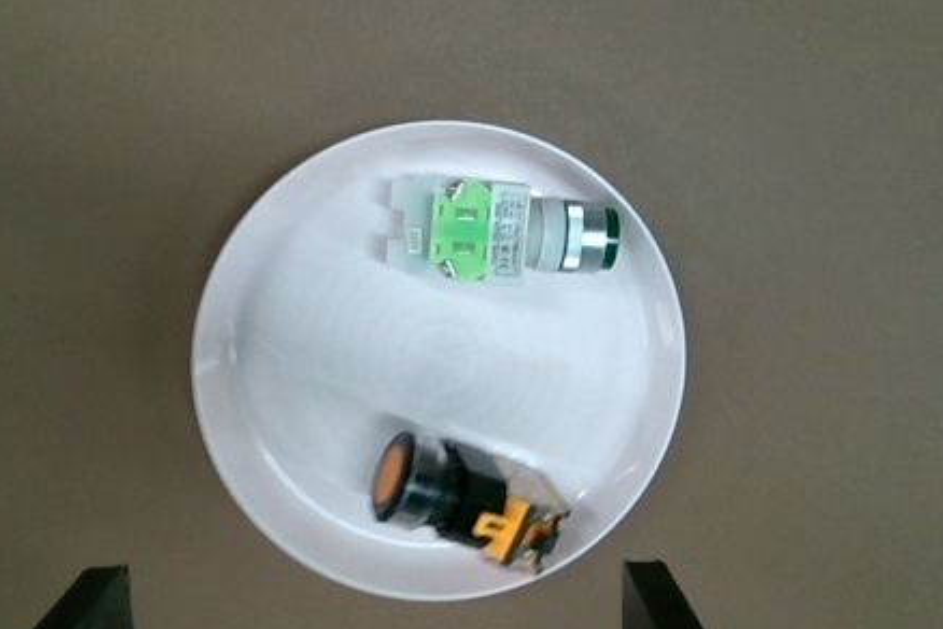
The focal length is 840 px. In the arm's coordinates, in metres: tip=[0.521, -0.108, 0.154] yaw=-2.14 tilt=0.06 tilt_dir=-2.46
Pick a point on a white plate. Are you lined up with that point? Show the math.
White plate: pixel (328, 352)
Going straight down, the gripper lands at: (376, 370)
Error right in the picture ≈ -0.018 m
Error up in the picture ≈ 0.008 m
Picture right, in the arm's axes = (cos(yaw), sin(yaw)) = (cos(-2.14), sin(-2.14)) = (-0.539, -0.842)
Picture up, in the arm's axes = (-sin(yaw), cos(yaw)) = (0.842, -0.539)
Move = error right × picture right + error up × picture up = -0.018 × (-0.539, -0.842) + 0.008 × (0.842, -0.539) = (0.016, 0.011) m
New position = tip + move = (0.521, -0.108) + (0.016, 0.011) = (0.537, -0.097) m
Length of the move = √(0.016² + 0.011²) = 0.019 m
Lined up (within 0.02 m)? 0.019 < 0.02, so yes
